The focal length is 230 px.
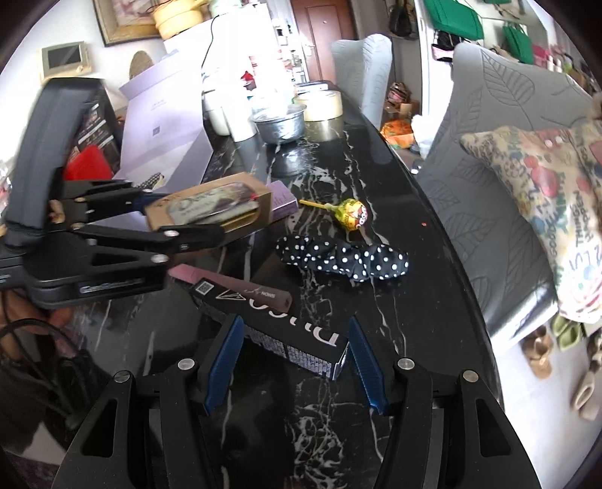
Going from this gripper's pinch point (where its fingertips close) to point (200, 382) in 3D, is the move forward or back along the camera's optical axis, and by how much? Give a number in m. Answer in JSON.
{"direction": "back", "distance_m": 0.062}

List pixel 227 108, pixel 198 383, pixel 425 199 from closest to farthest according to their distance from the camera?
pixel 198 383
pixel 425 199
pixel 227 108

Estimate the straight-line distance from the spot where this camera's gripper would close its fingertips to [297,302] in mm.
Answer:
40

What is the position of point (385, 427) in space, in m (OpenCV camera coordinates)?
(0.052, 0.099, 0.101)

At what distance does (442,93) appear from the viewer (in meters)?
1.24

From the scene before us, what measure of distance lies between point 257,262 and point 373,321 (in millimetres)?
109

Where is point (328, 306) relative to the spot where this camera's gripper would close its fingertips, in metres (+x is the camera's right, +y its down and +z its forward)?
(0.022, -0.001, 0.033)

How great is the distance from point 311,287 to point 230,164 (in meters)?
0.27

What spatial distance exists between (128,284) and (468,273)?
0.39 m

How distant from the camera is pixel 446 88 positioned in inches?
47.02

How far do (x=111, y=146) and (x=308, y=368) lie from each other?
598 mm

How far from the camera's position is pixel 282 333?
0.12m

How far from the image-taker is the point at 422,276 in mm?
160

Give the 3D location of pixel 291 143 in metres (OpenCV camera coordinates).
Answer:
(-0.007, -0.189, 0.354)

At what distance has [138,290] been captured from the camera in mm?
97

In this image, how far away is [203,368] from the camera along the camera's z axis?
2.90 inches

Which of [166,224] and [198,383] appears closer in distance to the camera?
[198,383]

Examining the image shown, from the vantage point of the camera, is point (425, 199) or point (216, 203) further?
point (425, 199)

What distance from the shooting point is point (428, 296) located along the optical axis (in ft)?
0.49

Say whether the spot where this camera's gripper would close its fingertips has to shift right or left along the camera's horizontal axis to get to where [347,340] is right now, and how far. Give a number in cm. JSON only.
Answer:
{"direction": "right", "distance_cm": 2.6}

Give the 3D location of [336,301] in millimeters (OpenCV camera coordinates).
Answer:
(29, 32, 163)

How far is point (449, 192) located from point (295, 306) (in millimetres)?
356

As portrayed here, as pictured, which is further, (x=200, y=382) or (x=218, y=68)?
(x=218, y=68)

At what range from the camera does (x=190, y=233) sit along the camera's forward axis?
14.1 cm

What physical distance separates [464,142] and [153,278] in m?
0.36

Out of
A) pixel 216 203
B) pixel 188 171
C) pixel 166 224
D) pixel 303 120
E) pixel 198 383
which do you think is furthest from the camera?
pixel 303 120

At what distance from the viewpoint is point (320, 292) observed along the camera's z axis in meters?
0.17
